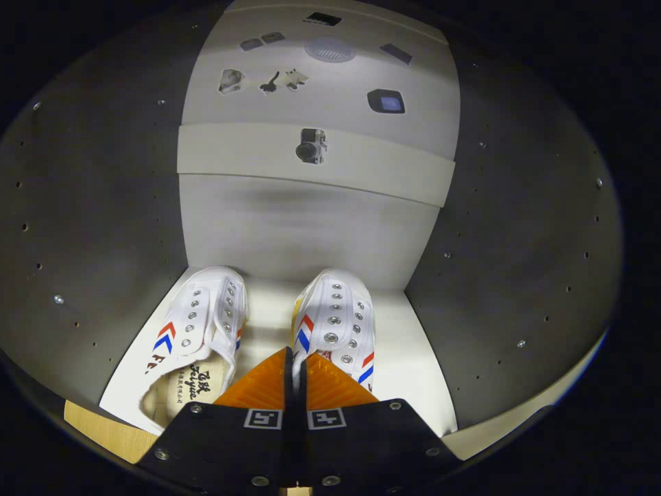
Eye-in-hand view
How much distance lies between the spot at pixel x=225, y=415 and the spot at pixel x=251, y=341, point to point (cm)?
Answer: 14.6 cm
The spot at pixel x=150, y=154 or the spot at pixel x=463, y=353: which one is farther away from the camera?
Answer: the spot at pixel x=463, y=353
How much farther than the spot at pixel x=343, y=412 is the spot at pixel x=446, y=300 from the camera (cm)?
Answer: 17.3 cm
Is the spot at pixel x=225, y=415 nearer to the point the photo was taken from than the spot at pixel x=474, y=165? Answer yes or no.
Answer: yes
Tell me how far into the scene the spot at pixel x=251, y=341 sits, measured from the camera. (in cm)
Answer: 19.2 cm
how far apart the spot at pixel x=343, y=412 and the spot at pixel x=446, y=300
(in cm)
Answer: 21.8 cm
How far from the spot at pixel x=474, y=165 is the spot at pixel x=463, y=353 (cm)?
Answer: 23.0 cm
